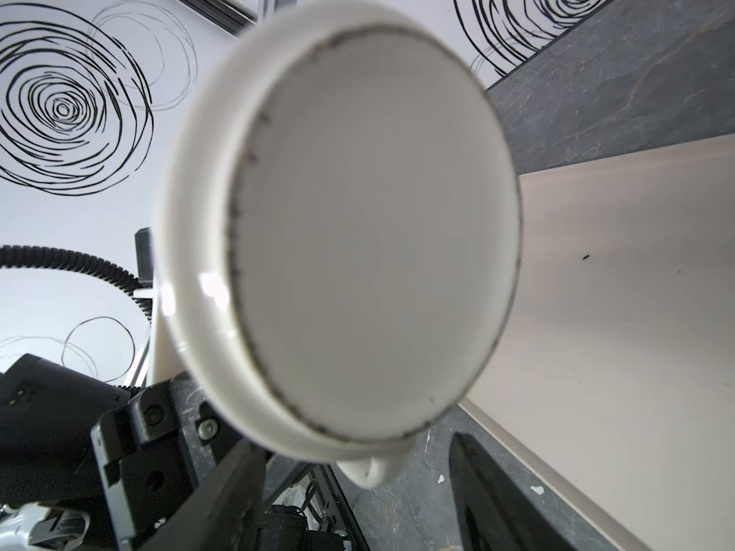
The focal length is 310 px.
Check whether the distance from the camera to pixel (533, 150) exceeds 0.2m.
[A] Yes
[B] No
[A]
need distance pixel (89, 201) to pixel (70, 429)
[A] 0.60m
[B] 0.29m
[A]
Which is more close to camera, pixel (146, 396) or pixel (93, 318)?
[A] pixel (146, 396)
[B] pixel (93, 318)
[A]
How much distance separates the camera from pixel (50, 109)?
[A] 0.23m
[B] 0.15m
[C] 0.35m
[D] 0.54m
[D]
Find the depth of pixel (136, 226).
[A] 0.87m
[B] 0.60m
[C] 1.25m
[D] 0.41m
[B]
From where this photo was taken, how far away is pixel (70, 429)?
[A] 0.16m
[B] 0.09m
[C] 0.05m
[A]
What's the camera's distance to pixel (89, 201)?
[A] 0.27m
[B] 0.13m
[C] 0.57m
[C]
